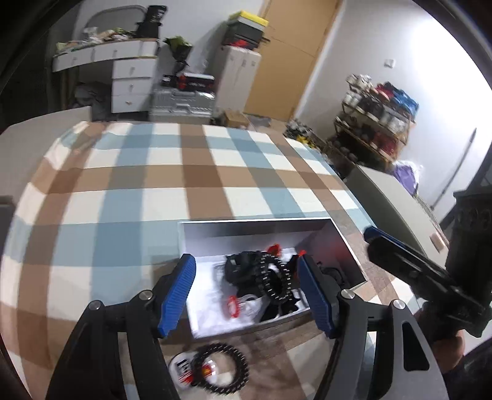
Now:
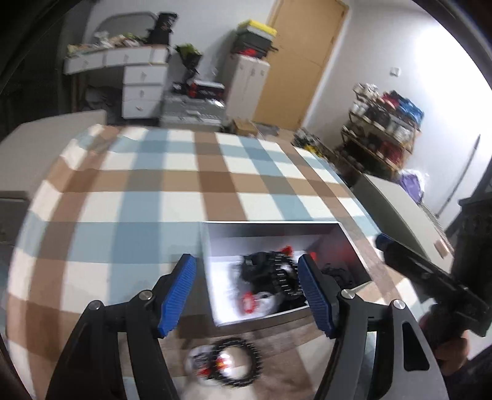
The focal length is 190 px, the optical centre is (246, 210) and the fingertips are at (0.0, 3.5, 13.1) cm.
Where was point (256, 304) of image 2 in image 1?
[242, 307]
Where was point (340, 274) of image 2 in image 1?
[332, 274]
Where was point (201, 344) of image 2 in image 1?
[184, 350]
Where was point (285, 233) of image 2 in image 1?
[274, 230]
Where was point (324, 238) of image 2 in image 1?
[315, 234]
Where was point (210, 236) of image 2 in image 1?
[187, 236]
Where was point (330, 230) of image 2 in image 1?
[321, 225]
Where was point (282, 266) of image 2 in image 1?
[269, 266]
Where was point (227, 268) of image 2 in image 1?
[210, 269]
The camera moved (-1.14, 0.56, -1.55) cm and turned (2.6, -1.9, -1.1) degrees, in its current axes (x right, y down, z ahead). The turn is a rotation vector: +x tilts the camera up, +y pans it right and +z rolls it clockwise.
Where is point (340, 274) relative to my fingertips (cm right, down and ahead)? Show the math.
Same point in image 1: (332, 274)
Lens distortion: too large to triangulate
Depth ≈ 19.9 cm
Right of the camera ≈ 11.3 cm
Down from the camera ≈ 7.7 cm
From the fingertips = (right, down, depth) - fingertips = (11.3, 7.7, 19.9) - (0.0, 3.5, 13.1) = (11.3, 4.2, 6.8) cm
Between the fingers? no
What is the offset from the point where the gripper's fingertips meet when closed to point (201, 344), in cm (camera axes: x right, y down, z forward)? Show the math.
Same point in image 1: (184, 350)
Lens distortion: too large to triangulate
Depth ≈ 14.4 cm
Right of the camera ≈ -4.3 cm
Down from the camera ≈ 12.8 cm
From the fingertips = (right, down, depth) - fingertips = (-4.3, 12.8, 14.4) - (0.0, 3.5, 13.1) = (-4.3, 9.3, 1.3) cm
Between the fingers? no
